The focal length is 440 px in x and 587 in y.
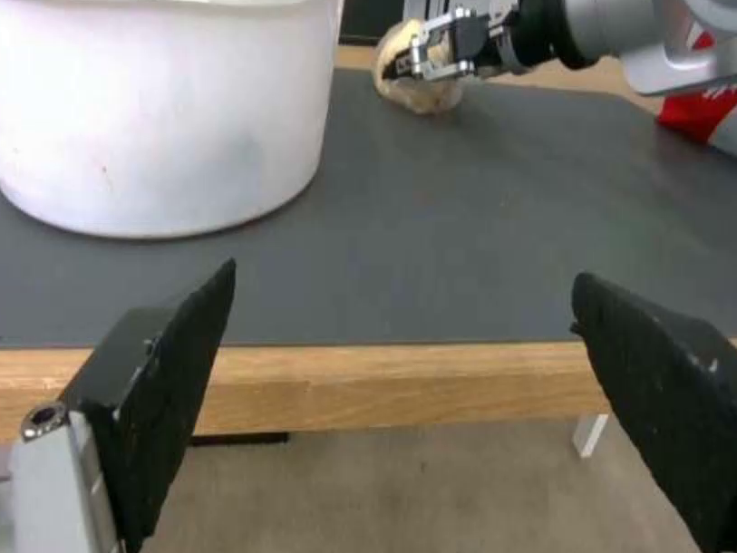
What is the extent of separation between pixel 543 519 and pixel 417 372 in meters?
1.008

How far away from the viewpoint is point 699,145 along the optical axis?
0.453m

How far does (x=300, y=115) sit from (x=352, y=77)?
0.271 meters

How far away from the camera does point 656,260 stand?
0.894 feet

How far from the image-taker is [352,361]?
186 millimetres

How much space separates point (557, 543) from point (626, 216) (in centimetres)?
86.3

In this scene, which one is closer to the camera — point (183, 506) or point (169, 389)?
point (169, 389)

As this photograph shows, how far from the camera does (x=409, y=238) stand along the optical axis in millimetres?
257

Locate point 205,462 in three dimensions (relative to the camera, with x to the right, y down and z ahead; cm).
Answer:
(-39.6, 33.9, 106.2)

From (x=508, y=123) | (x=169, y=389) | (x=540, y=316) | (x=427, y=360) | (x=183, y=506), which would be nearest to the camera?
(x=169, y=389)

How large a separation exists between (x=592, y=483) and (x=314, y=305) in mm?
1159

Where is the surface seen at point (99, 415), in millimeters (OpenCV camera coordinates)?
(-46, 18, 74)

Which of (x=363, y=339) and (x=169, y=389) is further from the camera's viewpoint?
(x=363, y=339)

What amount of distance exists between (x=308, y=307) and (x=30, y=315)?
114 millimetres

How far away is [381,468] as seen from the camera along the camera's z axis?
1089 millimetres

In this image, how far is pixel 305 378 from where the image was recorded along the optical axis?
18.0cm

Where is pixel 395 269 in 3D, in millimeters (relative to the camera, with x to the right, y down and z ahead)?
(14, -3, 233)

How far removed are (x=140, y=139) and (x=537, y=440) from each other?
122.5cm

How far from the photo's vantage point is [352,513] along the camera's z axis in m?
0.994

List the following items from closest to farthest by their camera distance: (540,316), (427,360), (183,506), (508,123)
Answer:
(427,360) < (540,316) < (508,123) < (183,506)

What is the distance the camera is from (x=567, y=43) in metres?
0.317

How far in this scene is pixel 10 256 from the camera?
0.204 metres

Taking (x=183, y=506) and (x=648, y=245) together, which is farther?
(x=183, y=506)
